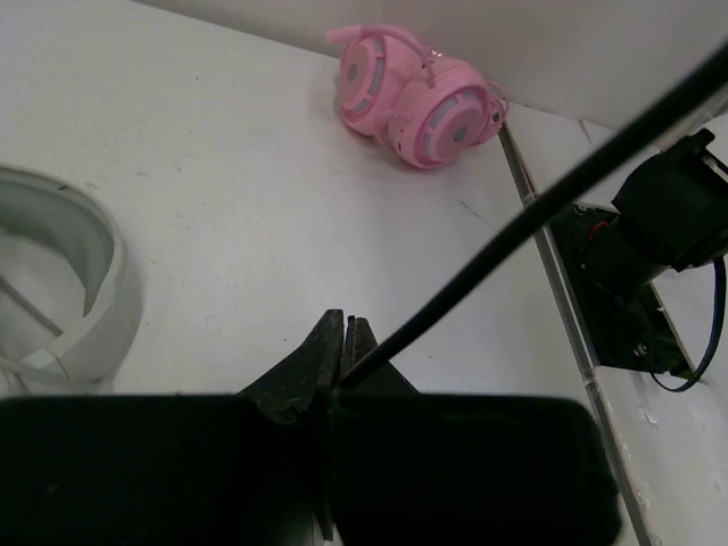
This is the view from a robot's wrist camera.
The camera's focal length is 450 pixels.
How much jaw opening does the all-pink headphones require?
1. 13.8 centimetres
2. 20.9 centimetres
3. 9.1 centimetres
Answer: 3
I'm curious how long the all-pink headphones is.
1. 6.6 centimetres
2. 27.6 centimetres
3. 10.6 centimetres
4. 17.1 centimetres
Answer: 4
For this image, determine the depth of the all-pink headphones.
1. 20.1 centimetres
2. 38.9 centimetres
Answer: 2
